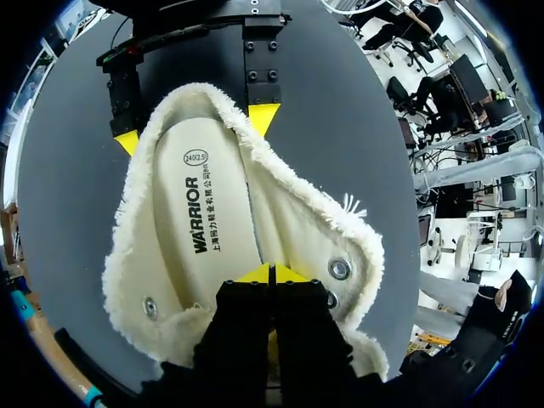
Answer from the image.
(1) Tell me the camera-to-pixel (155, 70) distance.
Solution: 4.9 inches
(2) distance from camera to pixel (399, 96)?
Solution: 48.1 inches
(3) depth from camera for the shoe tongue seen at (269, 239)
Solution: 4.4 inches
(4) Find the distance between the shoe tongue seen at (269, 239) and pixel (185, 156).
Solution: 3.1 inches
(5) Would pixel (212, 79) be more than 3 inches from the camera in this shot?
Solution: yep
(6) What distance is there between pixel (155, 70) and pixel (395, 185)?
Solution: 12.2 inches
